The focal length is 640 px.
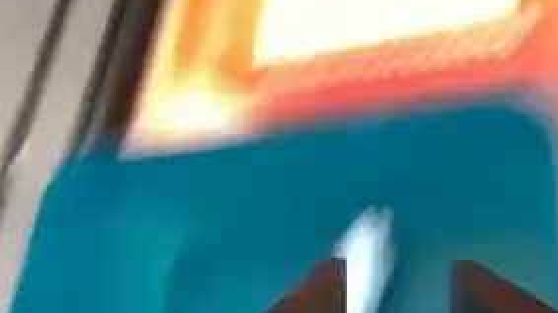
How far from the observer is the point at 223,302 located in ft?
0.849

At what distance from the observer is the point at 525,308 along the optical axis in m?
0.081

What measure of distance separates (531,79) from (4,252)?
161.3 cm

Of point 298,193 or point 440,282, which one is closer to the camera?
point 440,282

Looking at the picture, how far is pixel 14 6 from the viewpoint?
212.0 cm

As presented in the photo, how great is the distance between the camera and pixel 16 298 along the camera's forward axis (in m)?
0.220

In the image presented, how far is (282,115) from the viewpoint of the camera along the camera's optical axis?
11.18 inches

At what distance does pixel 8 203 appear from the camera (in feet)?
5.593

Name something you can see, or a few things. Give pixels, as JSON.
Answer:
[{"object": "white cord", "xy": [367, 262]}]

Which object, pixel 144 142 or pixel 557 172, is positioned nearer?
pixel 557 172

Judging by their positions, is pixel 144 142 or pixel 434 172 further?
pixel 144 142

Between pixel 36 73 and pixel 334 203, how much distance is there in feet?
5.984

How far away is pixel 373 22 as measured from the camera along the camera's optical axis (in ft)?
0.875

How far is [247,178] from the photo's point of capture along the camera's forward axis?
24.1 cm

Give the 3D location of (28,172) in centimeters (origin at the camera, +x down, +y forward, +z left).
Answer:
(4.3, 172.7, 65.7)

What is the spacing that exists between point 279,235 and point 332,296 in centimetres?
17.4

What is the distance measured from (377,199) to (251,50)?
9.2 cm

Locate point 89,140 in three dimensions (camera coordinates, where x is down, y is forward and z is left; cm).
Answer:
(-0.7, 31.5, 9.1)
